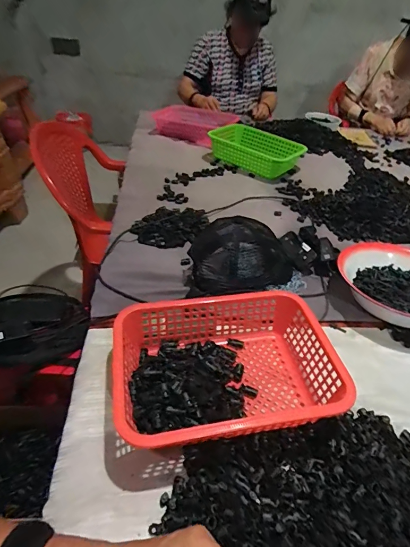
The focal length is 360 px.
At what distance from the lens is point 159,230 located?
2.659 ft

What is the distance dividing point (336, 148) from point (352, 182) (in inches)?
11.86

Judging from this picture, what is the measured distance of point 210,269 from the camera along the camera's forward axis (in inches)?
28.64

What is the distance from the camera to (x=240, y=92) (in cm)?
172.6

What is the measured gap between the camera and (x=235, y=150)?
1166 millimetres

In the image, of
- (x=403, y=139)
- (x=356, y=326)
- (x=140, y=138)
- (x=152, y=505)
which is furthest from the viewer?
(x=403, y=139)

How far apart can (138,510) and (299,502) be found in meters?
0.183

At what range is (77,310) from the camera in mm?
871

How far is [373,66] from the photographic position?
1703mm

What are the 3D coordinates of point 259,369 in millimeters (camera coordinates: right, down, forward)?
(86, 151, 564)

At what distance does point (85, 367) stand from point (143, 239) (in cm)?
33.5

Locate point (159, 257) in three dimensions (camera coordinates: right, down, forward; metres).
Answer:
(-0.093, -0.032, 0.737)

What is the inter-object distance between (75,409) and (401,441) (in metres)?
0.443

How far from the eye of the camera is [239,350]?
58.4 centimetres

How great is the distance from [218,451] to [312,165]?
1.066 m

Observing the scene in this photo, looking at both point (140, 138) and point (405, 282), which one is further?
point (140, 138)

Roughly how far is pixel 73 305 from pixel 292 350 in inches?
22.05

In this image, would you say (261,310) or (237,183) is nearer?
(261,310)

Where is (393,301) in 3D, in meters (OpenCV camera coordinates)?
(0.364, 0.055, 0.694)

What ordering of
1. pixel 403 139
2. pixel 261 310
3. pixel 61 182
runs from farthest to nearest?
pixel 403 139
pixel 61 182
pixel 261 310

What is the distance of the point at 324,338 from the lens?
527 millimetres

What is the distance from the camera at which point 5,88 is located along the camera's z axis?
1632 millimetres

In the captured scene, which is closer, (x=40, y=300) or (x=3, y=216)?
(x=40, y=300)
